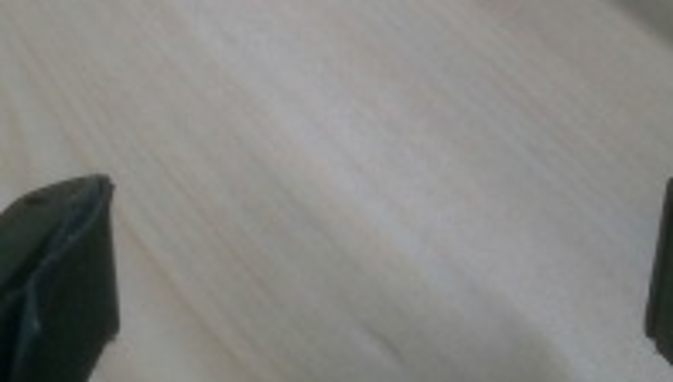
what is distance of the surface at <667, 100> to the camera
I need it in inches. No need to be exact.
The camera is 6 in from the surface at <667, 100>.
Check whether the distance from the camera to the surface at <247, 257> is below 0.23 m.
yes
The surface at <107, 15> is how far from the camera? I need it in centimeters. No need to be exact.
About 16 cm from the camera.
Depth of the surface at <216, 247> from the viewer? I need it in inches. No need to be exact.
It's roughly 6 in from the lens.
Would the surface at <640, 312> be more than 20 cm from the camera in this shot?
no
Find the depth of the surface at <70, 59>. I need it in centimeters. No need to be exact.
Maybe 16 cm.
